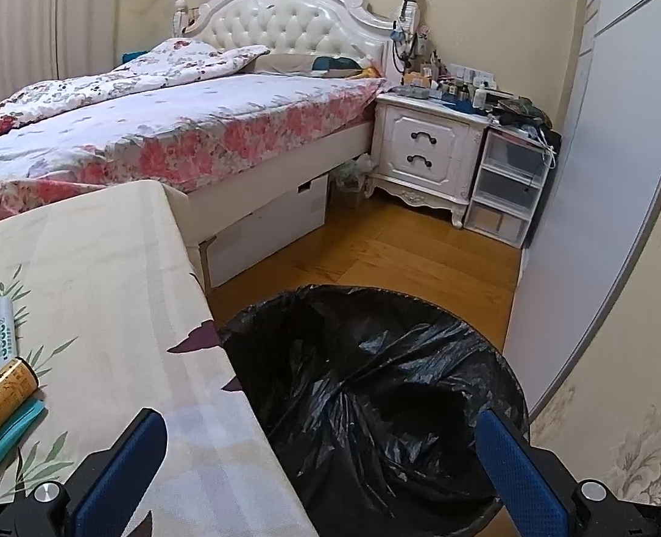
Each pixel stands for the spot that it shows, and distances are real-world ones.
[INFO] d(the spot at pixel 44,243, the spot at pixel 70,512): 35.6 centimeters.
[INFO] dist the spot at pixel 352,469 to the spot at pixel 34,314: 29.4 centimeters.
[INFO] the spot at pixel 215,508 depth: 13.6 centimeters.
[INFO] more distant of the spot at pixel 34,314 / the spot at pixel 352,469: The spot at pixel 352,469.
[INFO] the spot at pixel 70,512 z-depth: 5.2 centimeters.
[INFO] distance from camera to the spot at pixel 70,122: 86.2 centimeters.
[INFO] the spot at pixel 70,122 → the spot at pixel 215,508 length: 116.0 centimeters.
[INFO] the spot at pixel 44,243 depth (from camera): 30.4 centimeters.
